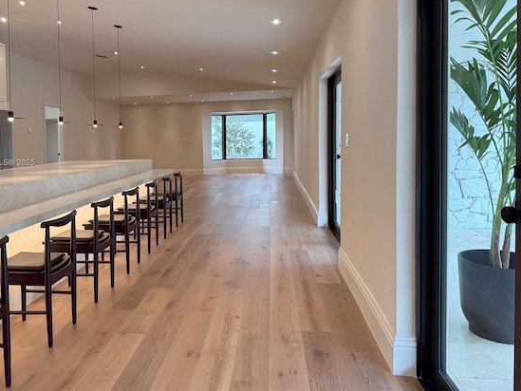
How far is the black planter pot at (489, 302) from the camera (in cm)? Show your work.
Edges: (486, 249), (486, 339)
Actual size ≈ 38.7 cm
Apparent size = 339 − 249 = 90 px
Focal length ≈ 390 px
Depth = focal length × actual size / apparent size = 390 × 38.7 / 90 = 167.7 cm
